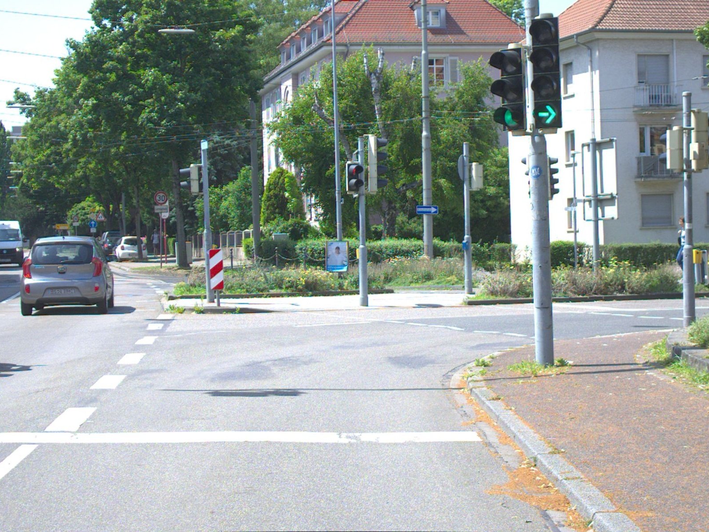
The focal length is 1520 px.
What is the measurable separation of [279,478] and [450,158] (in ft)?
164

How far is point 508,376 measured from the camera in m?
14.6

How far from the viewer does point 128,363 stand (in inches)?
676

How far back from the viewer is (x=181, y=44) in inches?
2523

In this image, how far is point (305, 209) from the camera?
78492 millimetres

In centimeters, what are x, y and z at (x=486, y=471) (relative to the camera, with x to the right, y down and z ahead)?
(83, 127, 949)

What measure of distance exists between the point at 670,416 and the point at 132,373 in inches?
258

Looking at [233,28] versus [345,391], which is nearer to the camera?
[345,391]

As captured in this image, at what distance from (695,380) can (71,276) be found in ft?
54.7

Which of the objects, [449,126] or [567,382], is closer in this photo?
[567,382]

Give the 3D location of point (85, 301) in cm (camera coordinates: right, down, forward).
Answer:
(-497, 66, 2807)

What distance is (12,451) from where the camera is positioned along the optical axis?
1023 cm

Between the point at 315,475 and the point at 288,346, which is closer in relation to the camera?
the point at 315,475

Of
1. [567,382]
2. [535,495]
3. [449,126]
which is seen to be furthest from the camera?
[449,126]

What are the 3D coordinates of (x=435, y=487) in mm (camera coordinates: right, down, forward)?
(472, 1282, 8885)

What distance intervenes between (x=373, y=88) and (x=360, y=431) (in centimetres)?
5356

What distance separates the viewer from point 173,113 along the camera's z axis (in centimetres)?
6170

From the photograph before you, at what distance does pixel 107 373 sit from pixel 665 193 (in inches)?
1992

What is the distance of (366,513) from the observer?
8.15 metres

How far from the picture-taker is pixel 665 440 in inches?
392

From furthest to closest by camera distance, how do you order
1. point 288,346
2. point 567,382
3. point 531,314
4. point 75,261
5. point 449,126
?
point 449,126 → point 75,261 → point 531,314 → point 288,346 → point 567,382

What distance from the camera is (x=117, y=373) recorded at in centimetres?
1576

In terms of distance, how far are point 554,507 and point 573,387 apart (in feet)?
16.9
